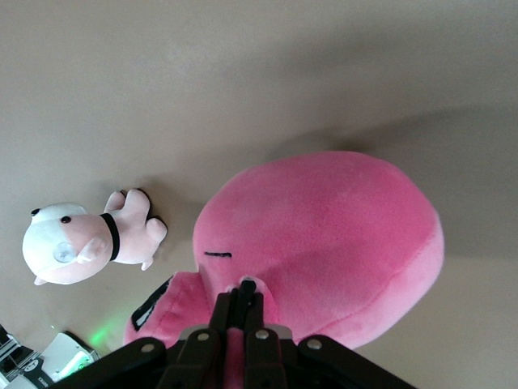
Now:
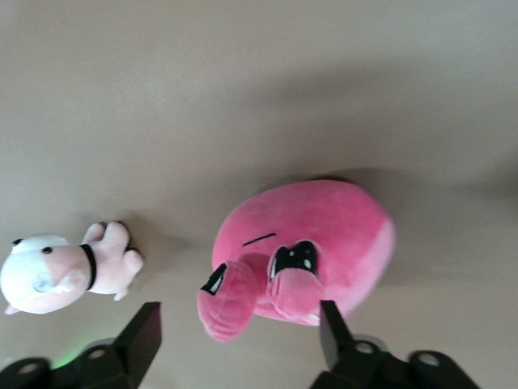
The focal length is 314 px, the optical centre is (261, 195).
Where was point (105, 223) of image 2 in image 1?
[125, 191]
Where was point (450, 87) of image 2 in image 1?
out of view
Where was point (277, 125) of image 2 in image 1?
[307, 61]
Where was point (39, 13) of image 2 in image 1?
out of view
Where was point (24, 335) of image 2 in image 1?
[63, 305]
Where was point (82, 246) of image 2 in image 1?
[102, 215]
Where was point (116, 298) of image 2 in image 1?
[142, 268]
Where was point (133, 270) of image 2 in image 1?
[157, 239]
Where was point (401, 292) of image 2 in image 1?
[457, 253]
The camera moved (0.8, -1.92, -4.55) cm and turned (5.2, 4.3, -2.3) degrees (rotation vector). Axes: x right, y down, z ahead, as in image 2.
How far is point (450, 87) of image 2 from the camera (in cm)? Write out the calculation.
Same point in image 1: out of view, so can't triangulate
Estimated depth ~ 28.2 cm
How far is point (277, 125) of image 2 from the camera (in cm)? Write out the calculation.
Same point in image 1: (307, 61)
Lens distortion: small
Corrected for the turn = (307, 61) rotated by (-5.2, -4.3, 2.3) degrees = (287, 96)
Disparity in y = 96 - 125 = -29 px
Pixels from centre = 96 - 195 = -99 px
Depth = (focal length * move down - pixels from centre * move ahead) / disparity = (314 * (-1.92) - (-99) * (-4.55)) / (-29) = (-602.88 - 450.45) / (-29) = -1053.33 / (-29) = 36.3 cm
